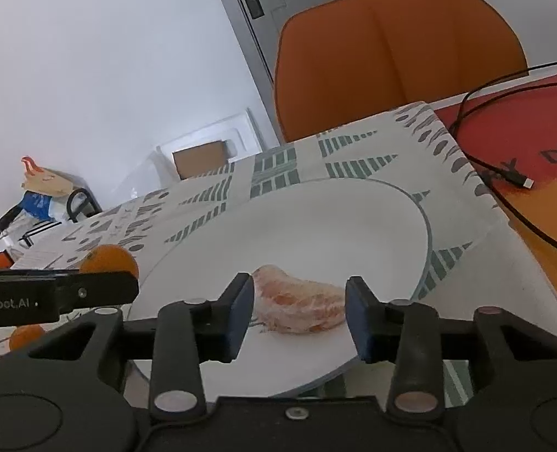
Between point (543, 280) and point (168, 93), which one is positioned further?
point (168, 93)

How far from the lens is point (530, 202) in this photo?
25.9 centimetres

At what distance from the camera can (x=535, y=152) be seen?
0.309 m

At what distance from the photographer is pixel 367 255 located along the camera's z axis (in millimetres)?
261

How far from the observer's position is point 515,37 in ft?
1.904

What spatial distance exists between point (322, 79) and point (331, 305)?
55.4cm

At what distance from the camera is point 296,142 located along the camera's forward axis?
52.5cm

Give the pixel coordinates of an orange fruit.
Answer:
(25, 336)

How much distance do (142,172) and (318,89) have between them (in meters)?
1.184

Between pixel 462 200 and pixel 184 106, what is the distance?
1597 millimetres

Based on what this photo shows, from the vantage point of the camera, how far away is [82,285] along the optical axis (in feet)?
0.567

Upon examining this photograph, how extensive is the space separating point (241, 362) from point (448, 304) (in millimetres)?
123

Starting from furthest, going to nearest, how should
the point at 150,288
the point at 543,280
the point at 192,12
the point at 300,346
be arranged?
the point at 192,12, the point at 150,288, the point at 300,346, the point at 543,280

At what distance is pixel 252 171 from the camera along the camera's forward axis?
19.55 inches

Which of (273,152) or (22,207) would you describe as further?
(22,207)

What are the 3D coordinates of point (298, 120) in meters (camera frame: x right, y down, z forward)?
(0.034, -0.179, 0.687)

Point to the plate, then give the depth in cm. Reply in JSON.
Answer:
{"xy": [313, 219], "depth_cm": 31.1}

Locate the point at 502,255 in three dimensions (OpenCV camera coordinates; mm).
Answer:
(128, 20, 211)

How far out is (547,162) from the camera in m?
0.287
